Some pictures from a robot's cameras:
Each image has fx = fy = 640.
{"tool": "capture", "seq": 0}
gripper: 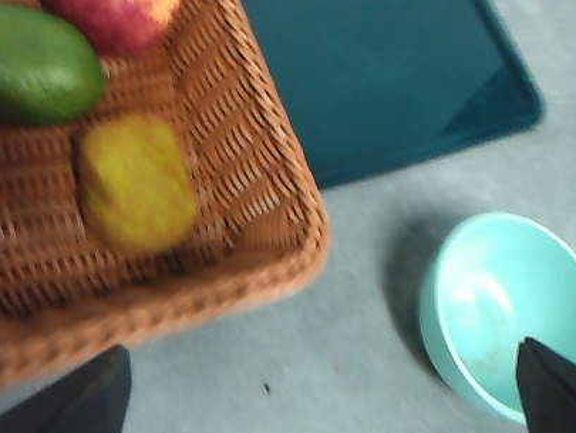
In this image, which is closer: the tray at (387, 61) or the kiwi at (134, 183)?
The kiwi.
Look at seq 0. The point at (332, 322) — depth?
Somewhere near 381 mm.
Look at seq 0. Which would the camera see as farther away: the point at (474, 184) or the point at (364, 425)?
The point at (474, 184) lies farther out.
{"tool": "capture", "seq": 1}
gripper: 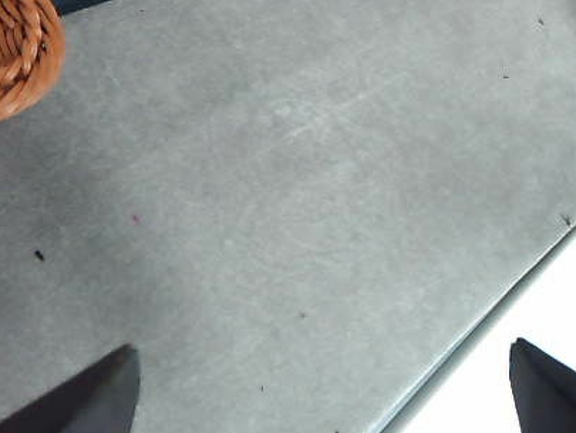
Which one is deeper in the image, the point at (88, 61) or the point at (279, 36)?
The point at (279, 36) is the farther one.
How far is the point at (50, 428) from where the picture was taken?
Depth: 93 mm.
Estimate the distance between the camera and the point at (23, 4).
243 mm, roughly.
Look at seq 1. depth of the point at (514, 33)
Roughly 458 mm.
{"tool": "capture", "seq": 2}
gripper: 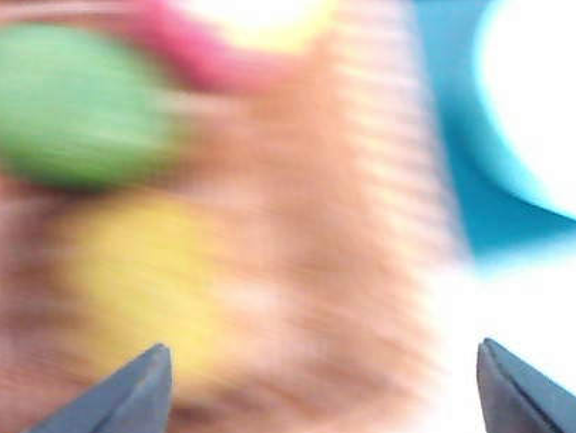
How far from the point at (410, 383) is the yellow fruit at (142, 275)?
My estimate is 99 mm.
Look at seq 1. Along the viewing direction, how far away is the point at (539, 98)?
Depth: 445 mm.
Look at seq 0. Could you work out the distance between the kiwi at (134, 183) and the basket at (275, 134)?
77 mm or so.
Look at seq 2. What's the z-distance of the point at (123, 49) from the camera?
Looks like 232 mm.
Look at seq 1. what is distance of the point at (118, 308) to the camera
The depth is 284 mm.
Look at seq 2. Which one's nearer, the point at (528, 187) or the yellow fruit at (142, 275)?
Should be the yellow fruit at (142, 275).
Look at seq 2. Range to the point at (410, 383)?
It's 225 mm away.
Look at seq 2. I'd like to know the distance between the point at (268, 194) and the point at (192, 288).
Around 65 mm, point to point.
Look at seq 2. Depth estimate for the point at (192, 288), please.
I'd estimate 219 mm.
